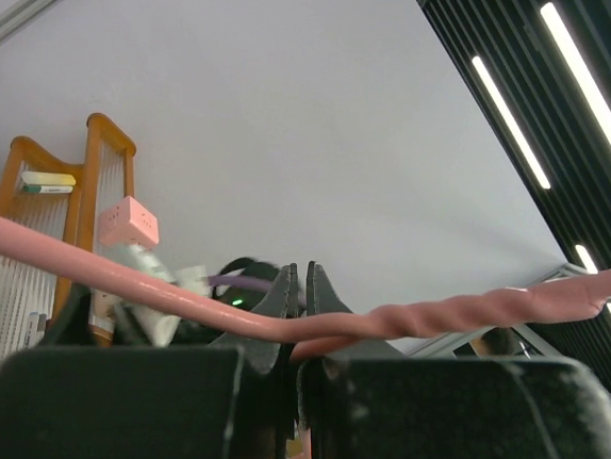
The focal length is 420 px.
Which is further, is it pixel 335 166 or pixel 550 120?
pixel 550 120

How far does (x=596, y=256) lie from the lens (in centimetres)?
312.3

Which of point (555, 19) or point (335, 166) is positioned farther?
point (555, 19)

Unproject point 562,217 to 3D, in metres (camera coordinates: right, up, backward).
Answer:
(2.017, 0.092, -3.229)

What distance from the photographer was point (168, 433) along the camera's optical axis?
1.20 inches

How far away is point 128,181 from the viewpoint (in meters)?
0.751

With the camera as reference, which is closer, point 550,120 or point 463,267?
point 463,267

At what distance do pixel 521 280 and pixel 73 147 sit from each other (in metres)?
0.962

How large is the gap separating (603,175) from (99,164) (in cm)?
280.7

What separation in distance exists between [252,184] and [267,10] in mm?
341

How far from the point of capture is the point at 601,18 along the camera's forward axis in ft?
5.967

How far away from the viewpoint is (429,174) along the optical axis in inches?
32.38

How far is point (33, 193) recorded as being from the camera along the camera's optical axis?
2.377 ft

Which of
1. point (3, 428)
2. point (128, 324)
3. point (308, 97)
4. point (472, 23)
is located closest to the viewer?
point (3, 428)

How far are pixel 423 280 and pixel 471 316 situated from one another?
0.804 meters

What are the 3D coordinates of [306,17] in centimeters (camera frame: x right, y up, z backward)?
(0.1, 41.1, -79.6)

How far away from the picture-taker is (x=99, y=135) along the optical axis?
730 millimetres

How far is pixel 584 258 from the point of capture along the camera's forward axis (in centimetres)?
328.8

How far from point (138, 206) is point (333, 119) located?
0.410 m

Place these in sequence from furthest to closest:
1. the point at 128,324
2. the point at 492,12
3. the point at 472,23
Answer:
1. the point at 472,23
2. the point at 492,12
3. the point at 128,324

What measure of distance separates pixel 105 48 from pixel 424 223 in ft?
2.398

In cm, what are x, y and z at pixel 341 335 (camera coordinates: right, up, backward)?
(0.7, -2.1, -8.4)

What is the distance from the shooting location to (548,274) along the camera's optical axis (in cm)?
84.1
